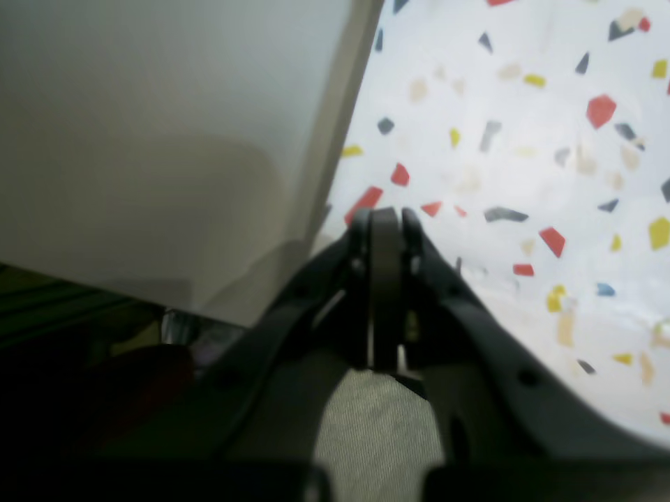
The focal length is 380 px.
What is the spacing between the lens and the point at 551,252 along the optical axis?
15.8 centimetres

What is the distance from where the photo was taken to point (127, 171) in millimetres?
176

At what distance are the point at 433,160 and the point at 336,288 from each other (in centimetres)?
9.3

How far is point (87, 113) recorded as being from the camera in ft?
0.576

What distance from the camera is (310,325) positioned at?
0.260 ft

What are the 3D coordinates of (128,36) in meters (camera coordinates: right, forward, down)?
(-0.086, 0.172, -0.091)

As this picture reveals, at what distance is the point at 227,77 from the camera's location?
0.169 meters

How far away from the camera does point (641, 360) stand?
0.505ft

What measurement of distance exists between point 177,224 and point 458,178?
12.4 centimetres

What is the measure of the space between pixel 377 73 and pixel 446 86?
0.029 meters

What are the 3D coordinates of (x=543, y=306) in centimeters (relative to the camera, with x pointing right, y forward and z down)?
(9.3, 15.8, 2.5)

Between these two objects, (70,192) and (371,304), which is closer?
(371,304)

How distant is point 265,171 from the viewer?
170 mm

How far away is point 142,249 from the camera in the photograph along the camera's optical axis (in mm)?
177

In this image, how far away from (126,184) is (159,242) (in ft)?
0.093

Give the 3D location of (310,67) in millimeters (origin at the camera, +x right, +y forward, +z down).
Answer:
(-10, 165, -78)

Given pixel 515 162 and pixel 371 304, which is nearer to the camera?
pixel 371 304

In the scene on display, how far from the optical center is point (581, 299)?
157mm

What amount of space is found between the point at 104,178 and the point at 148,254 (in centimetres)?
3.7

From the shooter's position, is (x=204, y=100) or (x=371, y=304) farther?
(x=204, y=100)
